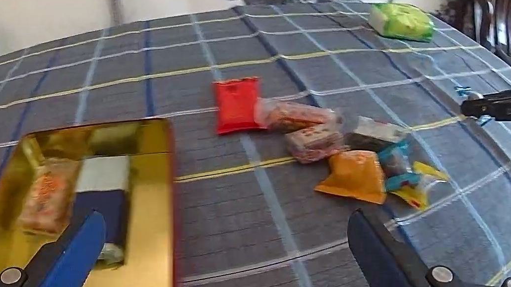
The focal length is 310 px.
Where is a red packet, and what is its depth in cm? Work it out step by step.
Position in the image: (235, 97)
Edge pixels: (217, 107), (255, 104)
Size in the image = √((255 − 217)² + (107 − 104)²) = 38 px
Physical size ≈ 4.7 cm
Depth = focal length × physical size ÷ size in the image = 310 × 4.7 ÷ 38 = 38.3 cm
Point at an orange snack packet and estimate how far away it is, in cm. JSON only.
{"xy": [356, 173], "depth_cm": 26.0}
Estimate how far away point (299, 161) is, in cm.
31.4
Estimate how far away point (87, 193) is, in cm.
26.5
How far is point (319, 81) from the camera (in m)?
0.44
